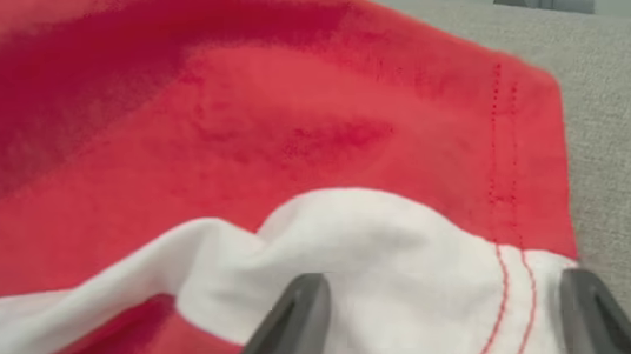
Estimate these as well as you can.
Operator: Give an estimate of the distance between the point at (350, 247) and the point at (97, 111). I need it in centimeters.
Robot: The point at (97, 111) lies at a distance from the point at (350, 247) of about 8.7 cm.
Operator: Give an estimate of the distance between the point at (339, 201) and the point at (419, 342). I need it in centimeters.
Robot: The point at (419, 342) lies at a distance from the point at (339, 201) of about 3.1 cm.
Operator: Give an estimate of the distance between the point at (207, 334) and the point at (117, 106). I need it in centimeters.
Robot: The point at (117, 106) lies at a distance from the point at (207, 334) of about 7.1 cm.
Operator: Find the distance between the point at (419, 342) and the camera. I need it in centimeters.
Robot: Along the camera's viewing axis, the point at (419, 342) is 9.7 cm out.
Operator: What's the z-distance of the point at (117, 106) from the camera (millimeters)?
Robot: In this image, the depth of the point at (117, 106) is roughly 162 mm.
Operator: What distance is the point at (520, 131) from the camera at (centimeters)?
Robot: In this image, the depth of the point at (520, 131) is roughly 13.8 cm.
